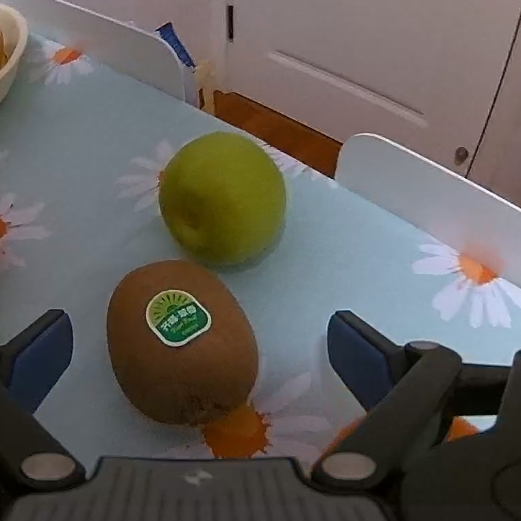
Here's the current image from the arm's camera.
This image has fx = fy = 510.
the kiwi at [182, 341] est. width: 4.8 cm
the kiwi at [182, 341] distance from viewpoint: 15.5 cm
